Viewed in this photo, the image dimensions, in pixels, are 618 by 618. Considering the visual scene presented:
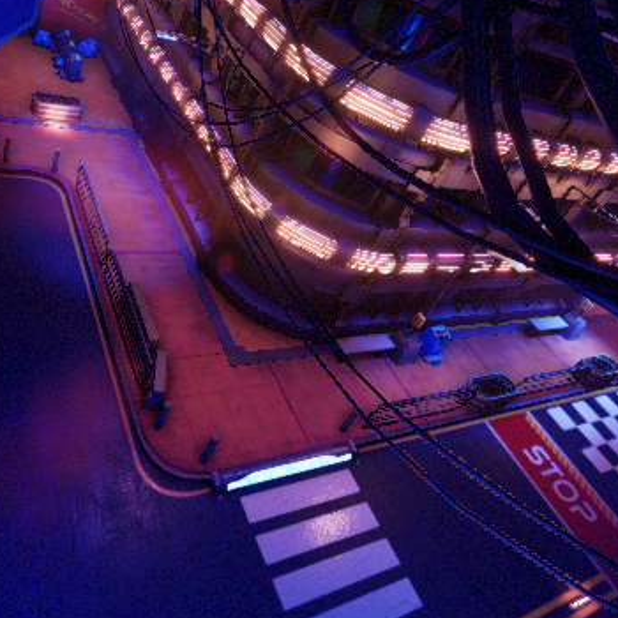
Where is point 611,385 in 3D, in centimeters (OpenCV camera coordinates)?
(1371, 320, 2815)

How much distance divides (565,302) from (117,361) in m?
23.1

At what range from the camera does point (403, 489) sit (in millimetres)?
18488

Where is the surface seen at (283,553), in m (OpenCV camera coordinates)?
(-0.75, 6.00, 15.32)

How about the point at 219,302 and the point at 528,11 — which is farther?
the point at 219,302

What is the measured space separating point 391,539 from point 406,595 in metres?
1.41

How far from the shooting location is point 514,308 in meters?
28.0

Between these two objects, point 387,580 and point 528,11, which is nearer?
point 528,11

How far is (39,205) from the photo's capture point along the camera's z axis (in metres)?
20.3

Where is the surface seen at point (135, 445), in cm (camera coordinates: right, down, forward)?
(-472, 354, 1544)

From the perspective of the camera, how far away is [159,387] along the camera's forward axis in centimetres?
1572

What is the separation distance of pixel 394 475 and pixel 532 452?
6.54m

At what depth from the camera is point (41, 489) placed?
13.6 metres

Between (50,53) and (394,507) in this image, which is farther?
(50,53)

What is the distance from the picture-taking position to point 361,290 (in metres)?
19.7

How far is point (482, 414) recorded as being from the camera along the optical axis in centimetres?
2242

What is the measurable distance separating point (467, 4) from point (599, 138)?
1863 centimetres

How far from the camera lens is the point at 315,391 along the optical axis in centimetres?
1949

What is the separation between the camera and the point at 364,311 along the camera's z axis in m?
22.5

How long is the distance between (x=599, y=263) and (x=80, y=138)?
2520 centimetres

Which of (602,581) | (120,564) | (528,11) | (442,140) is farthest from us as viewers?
(602,581)

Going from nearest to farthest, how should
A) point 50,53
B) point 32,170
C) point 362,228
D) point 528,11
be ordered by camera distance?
point 528,11, point 362,228, point 32,170, point 50,53

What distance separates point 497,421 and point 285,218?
11.7 metres
